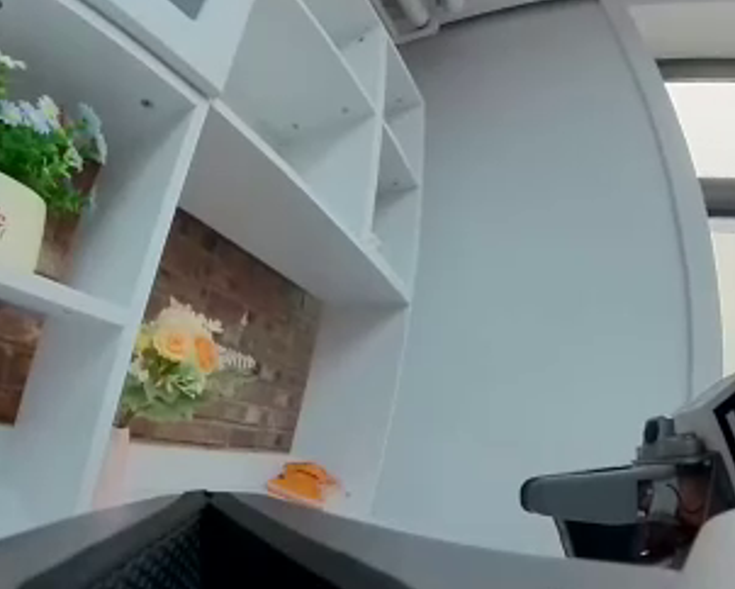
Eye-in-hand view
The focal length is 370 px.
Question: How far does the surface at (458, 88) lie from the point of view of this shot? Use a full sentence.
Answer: The camera sees the surface at (458, 88) at a depth of 1.549 metres.

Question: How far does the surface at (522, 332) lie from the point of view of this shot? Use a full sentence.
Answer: The camera sees the surface at (522, 332) at a depth of 1.143 metres.

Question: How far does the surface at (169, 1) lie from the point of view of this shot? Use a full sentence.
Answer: The camera sees the surface at (169, 1) at a depth of 0.283 metres.

